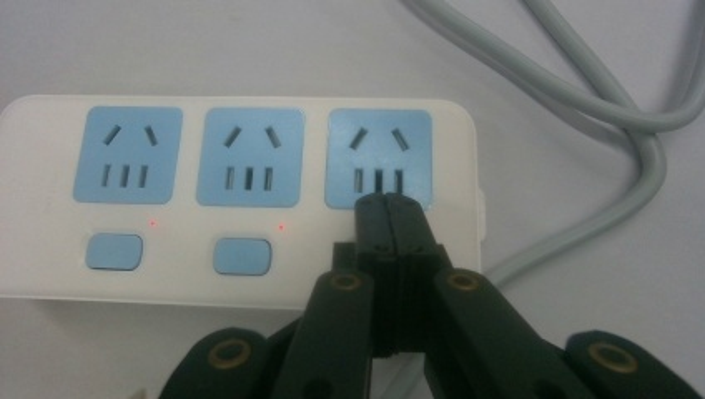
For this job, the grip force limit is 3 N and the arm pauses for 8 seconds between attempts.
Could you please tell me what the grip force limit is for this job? The grip force limit is 3 N.
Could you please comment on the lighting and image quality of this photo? The lighting is rather dim and the picture looks slightly soft and hazy.
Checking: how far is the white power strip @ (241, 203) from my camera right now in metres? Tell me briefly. Around 0.12 m.
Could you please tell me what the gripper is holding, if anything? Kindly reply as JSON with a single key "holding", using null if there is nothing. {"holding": null}
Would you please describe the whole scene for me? A white power strip with three blue socket panels and two blue buttons lies on a plain pale surface. Two small red lights glow near the buttons, and a grey cable loops around on the right. Dark gripper fingers with brass-coloured rings reach in from the bottom, in front of the rightmost socket panel.
